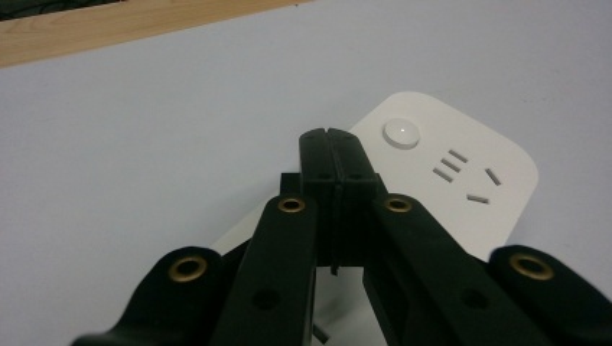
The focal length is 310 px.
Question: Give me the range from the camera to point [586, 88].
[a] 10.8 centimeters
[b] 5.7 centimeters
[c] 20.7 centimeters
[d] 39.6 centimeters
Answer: c

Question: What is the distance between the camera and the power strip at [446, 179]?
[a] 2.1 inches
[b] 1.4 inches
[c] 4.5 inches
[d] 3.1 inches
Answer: c

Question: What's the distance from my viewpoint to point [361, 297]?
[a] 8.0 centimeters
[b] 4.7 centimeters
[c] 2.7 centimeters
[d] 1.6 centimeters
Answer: a

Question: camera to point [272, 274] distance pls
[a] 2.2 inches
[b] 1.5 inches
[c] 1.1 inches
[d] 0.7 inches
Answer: a

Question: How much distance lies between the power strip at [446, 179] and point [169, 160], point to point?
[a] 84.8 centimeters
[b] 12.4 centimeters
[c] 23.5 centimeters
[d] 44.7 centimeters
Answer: b

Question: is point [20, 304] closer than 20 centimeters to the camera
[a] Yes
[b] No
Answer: a

